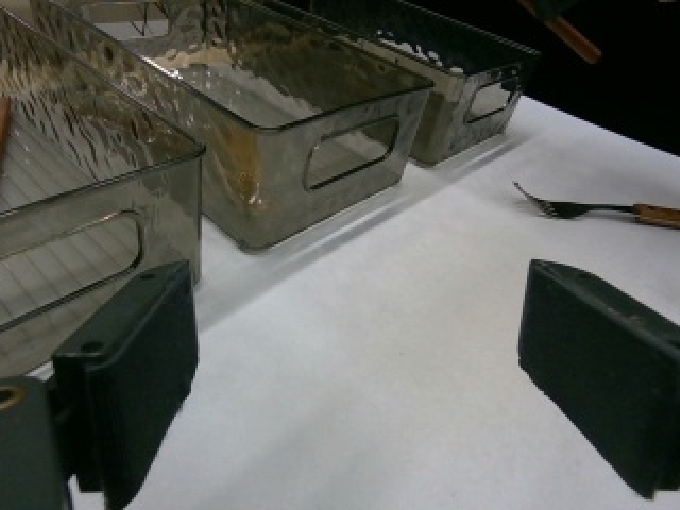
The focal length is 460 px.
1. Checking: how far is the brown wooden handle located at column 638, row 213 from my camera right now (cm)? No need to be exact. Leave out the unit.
37
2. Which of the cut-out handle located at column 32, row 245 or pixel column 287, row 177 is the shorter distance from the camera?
cut-out handle located at column 32, row 245
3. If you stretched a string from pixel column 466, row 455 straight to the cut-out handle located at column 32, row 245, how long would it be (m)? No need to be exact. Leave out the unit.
0.18
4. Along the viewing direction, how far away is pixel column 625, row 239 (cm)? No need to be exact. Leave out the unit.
35
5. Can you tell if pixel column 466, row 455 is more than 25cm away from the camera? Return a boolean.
false
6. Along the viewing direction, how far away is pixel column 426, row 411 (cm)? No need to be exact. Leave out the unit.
20
